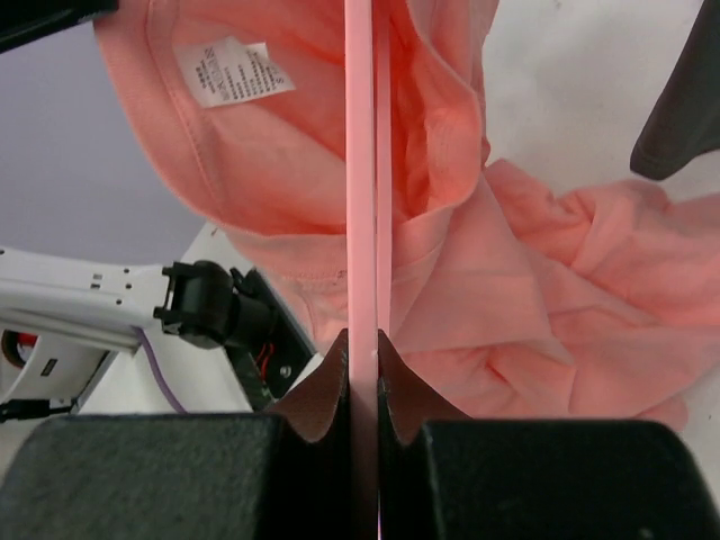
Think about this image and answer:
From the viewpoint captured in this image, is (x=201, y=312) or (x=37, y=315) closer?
(x=201, y=312)

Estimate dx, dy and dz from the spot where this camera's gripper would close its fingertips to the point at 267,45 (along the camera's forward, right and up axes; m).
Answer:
(0.018, -0.038, 0.106)

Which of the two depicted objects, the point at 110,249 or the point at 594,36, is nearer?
the point at 594,36

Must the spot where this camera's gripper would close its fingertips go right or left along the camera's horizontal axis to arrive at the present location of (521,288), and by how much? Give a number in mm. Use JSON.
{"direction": "right", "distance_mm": 92}

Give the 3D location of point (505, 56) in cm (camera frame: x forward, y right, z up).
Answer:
(49.0, 15.2, 24.6)

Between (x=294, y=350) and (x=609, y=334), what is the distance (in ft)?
1.16

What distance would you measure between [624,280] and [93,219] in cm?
71.5

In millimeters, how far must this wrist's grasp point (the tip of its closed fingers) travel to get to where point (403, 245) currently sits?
63

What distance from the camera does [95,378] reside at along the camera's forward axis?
2.906 ft

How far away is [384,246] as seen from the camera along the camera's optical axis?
0.639 feet

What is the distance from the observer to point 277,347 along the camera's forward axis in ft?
1.82

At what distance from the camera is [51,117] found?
58.0cm

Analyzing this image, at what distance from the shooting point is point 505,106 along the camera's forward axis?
46.7 cm

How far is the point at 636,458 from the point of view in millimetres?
32

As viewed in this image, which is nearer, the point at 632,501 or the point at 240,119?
the point at 632,501

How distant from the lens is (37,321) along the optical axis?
68.7 centimetres

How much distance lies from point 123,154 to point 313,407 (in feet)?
2.29

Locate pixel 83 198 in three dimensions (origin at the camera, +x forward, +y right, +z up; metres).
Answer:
(0.654, -0.426, 0.117)

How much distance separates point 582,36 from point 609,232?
256 mm

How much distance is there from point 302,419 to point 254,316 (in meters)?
0.48

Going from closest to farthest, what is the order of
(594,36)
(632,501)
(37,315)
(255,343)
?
(632,501) → (594,36) → (255,343) → (37,315)

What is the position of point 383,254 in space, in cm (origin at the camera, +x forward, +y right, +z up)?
(19.5, 0.6, 1.0)

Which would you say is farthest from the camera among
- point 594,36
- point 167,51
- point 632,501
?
point 594,36

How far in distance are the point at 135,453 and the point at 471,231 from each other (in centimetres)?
23.3

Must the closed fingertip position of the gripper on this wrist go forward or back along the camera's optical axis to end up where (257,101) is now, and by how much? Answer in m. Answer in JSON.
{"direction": "forward", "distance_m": 0.022}

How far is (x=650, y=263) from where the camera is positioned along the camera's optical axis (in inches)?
11.17

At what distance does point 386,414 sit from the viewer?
8.2cm
